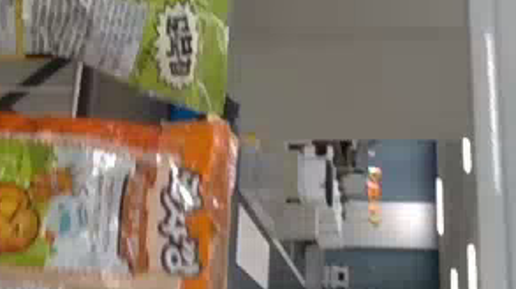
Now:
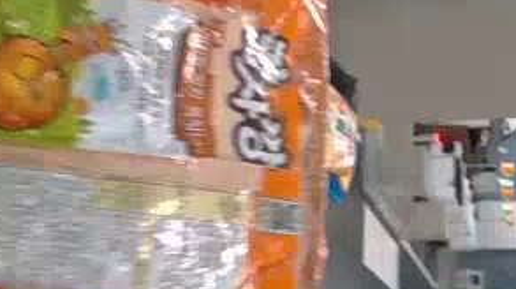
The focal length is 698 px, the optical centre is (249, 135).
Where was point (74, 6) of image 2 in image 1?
[42, 155]
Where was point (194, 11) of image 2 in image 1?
[133, 157]
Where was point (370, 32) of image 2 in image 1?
[254, 60]
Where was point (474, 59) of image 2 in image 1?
[346, 88]
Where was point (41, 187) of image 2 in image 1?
out of view
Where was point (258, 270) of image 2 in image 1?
out of view
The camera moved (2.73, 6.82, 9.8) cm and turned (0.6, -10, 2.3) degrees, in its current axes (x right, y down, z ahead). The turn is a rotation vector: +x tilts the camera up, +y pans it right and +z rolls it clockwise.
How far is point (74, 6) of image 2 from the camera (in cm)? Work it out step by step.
In image 1: (42, 155)
Lens distortion: small
With the camera's turn undone = (42, 155) rotated by (-0.6, 10, -2.3) degrees = (170, 167)
Parallax in y = 167 − 6 = 161 px
Pixels from centre = 167 − 135 = 32 px
Depth = (focal length × move down − pixels from centre × move ahead) / parallax = (698 × 6.82 − 32 × 9.8) / 161 = (4760.36 − 313.6) / 161 = 4446.76 / 161 = 27.6 cm
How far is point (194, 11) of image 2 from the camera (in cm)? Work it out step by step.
In image 1: (133, 157)
Lens distortion: small
With the camera's turn undone = (133, 157) rotated by (-0.6, 10, -2.3) degrees = (257, 166)
Parallax in y = 166 − 11 = 155 px
Pixels from centre = 166 − 135 = 31 px
Depth = (focal length × move down − pixels from centre × move ahead) / parallax = (698 × 6.82 − 31 × 9.8) / 155 = (4760.36 − 303.8) / 155 = 4456.56 / 155 = 28.8 cm
